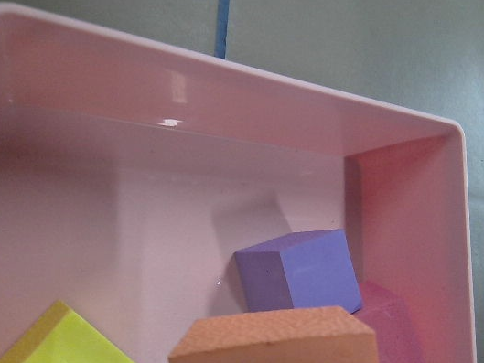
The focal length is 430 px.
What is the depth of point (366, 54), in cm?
43.0
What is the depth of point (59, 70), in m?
0.225
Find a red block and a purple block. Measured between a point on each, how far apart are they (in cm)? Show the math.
Red block: at (383, 311), depth ≈ 32.4 cm
Purple block: at (302, 269), depth ≈ 28.5 cm
Gap across the image ≈ 7.6 cm
Depth gap = 32.4 - 28.5 = 3.9 cm
Straight-line distance = √(gap across the image² + depth gap²) = √(7.6² + 3.9²) = 8.5 cm
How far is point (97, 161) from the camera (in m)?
0.283
